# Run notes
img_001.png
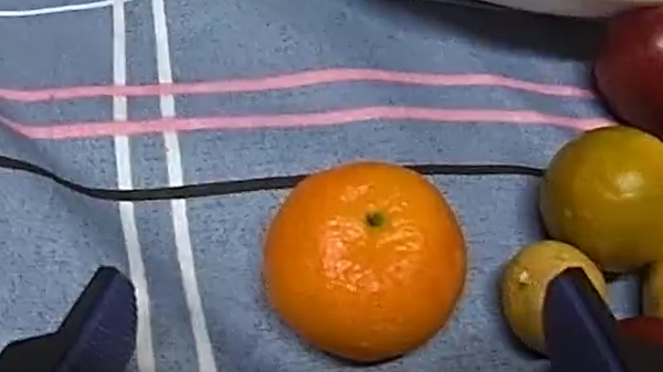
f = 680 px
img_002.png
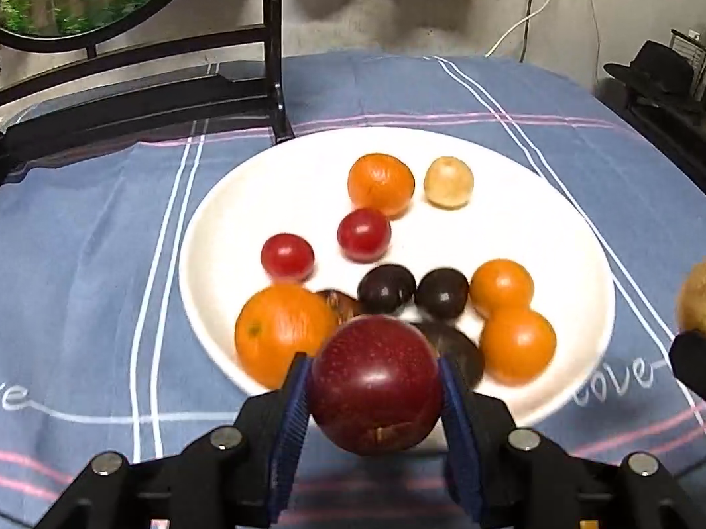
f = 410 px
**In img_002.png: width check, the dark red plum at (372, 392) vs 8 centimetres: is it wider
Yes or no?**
no

